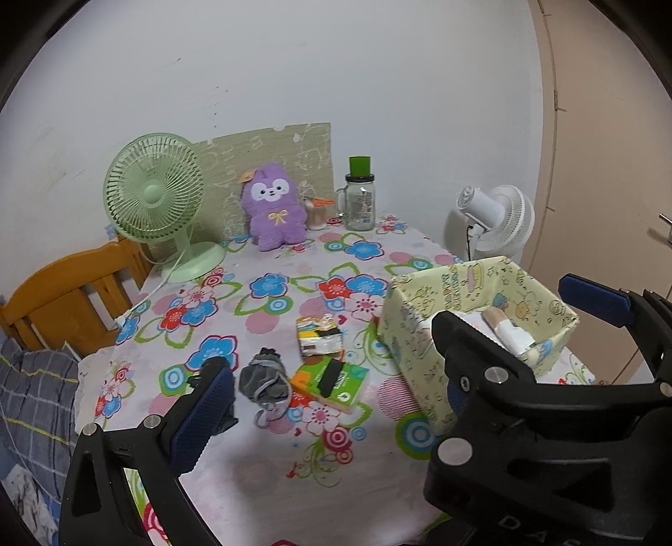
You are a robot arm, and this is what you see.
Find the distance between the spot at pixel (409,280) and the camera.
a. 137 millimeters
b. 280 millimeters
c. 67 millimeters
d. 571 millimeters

b

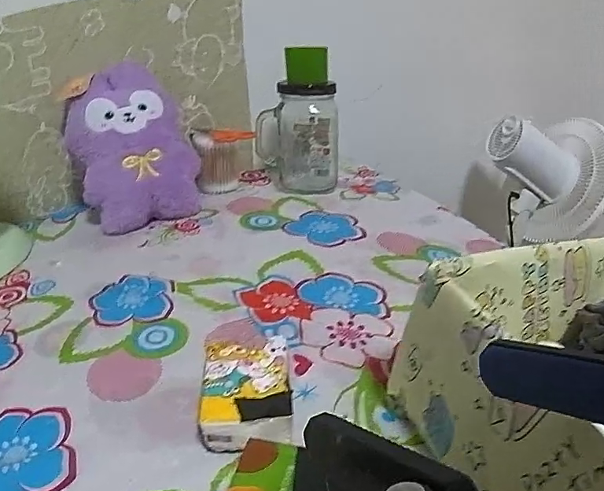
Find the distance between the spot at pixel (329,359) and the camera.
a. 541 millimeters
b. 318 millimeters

b

